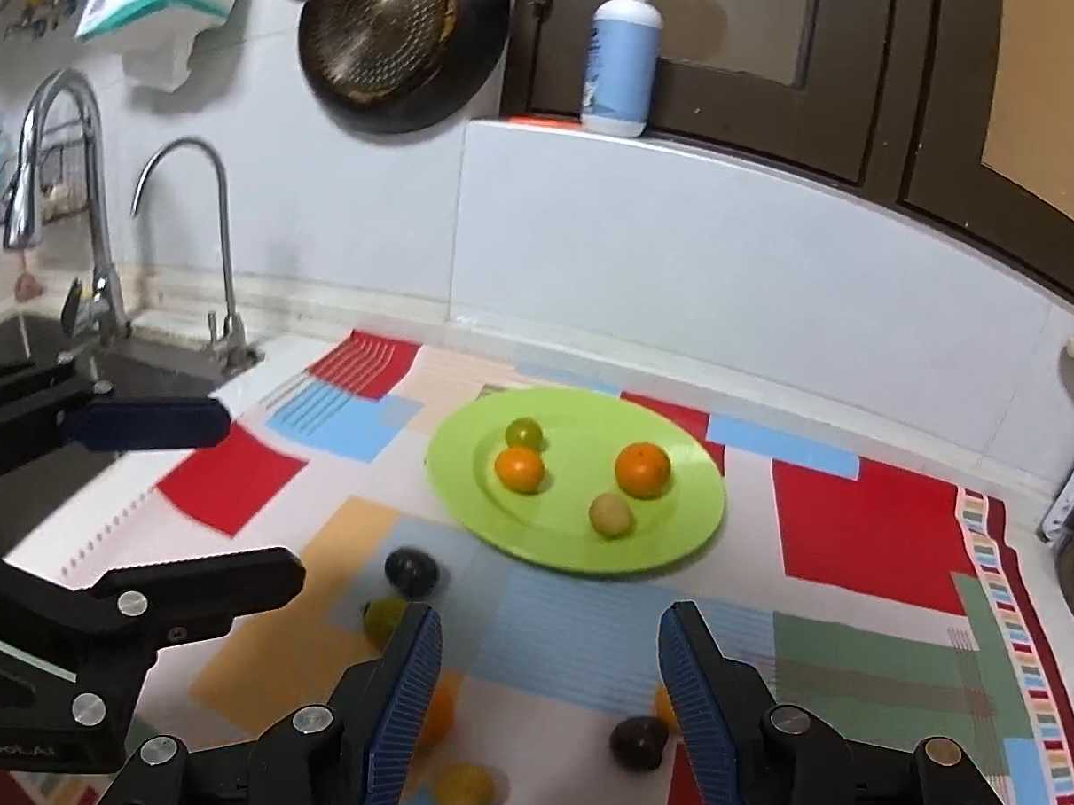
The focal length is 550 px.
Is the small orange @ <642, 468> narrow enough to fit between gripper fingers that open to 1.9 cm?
nope
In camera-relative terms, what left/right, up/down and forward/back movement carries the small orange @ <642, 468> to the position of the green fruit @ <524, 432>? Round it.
left: 8 cm; up: 3 cm; forward: 3 cm
